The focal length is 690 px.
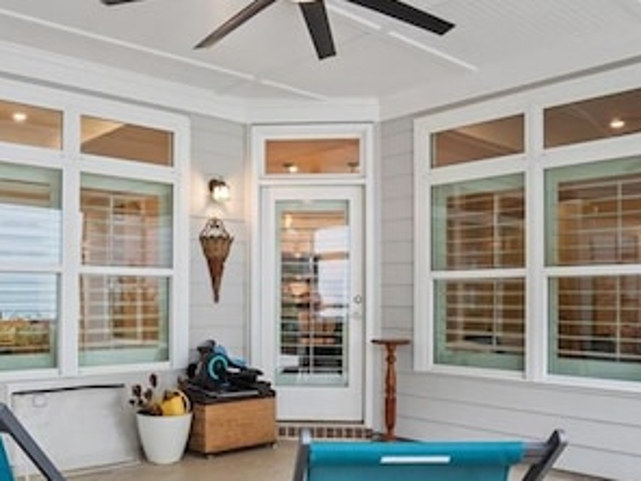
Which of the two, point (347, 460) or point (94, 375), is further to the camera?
point (94, 375)

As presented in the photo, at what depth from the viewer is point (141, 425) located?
15.7 feet

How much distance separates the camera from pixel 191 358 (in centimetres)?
541

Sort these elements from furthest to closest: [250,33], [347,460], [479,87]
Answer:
[479,87]
[250,33]
[347,460]

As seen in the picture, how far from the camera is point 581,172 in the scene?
15.9 feet

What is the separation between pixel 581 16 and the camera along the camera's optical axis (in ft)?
14.4

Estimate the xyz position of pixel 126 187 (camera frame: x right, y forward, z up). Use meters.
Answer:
(-1.49, 5.17, 0.40)

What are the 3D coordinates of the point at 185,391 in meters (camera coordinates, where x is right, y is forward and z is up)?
(-1.04, 5.11, -1.15)

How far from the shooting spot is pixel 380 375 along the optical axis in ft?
18.6

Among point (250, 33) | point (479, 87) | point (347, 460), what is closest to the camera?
point (347, 460)

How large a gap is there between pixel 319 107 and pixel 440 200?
4.21ft

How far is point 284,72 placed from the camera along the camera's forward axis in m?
5.17

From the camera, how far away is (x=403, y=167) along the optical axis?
226 inches

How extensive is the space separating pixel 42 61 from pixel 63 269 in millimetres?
1438

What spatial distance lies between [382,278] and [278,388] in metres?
1.26

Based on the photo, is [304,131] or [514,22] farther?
[304,131]

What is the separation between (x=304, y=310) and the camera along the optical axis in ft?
19.1

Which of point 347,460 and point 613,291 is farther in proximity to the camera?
point 613,291

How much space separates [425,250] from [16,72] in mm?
3268

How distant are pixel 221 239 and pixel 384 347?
62.4 inches

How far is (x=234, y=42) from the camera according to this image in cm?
458

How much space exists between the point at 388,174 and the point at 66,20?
2774 mm

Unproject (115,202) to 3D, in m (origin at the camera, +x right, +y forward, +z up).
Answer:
(-1.55, 5.09, 0.28)
